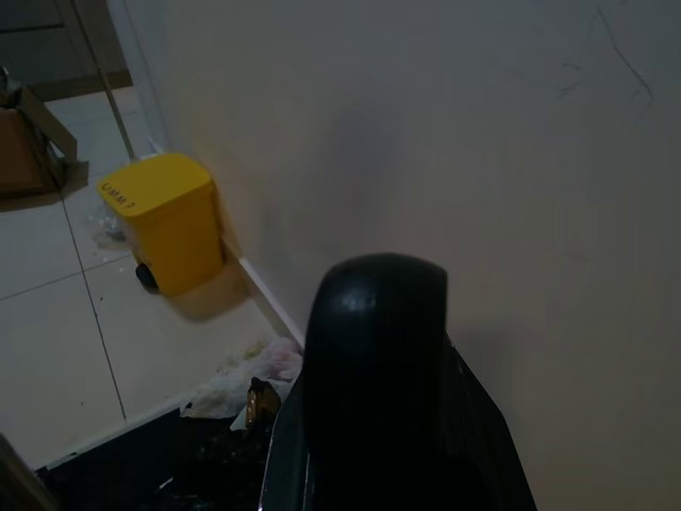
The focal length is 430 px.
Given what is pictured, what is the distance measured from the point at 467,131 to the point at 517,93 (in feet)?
0.145

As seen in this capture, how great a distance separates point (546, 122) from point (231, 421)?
71.8cm

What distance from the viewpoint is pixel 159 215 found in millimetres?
875

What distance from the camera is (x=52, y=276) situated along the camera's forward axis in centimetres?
103.8

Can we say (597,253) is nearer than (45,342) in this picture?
Yes

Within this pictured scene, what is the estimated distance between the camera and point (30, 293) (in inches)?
39.98

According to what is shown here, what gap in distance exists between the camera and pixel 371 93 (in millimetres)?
352

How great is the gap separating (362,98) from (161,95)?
0.833 meters

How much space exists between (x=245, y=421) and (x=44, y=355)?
49.0 cm

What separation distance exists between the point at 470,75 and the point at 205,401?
2.409 feet

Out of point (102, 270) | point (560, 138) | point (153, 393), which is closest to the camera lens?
point (560, 138)

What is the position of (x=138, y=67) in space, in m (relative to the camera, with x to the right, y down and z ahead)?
(-0.532, -0.484, 1.139)

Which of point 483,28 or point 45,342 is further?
point 45,342

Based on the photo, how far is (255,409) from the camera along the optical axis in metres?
0.708

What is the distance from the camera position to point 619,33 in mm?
190

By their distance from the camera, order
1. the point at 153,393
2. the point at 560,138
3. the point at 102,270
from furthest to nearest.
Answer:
the point at 102,270
the point at 153,393
the point at 560,138

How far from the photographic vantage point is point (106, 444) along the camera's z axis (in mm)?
753

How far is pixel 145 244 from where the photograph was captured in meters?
0.881

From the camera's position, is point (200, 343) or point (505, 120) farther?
point (200, 343)

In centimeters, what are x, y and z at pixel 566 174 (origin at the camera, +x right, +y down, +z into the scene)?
(12.3, -4.1, 23.4)

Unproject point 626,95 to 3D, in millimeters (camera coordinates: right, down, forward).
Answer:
(131, -71, 196)

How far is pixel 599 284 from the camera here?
24.0 centimetres

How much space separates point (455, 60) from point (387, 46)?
0.068 m
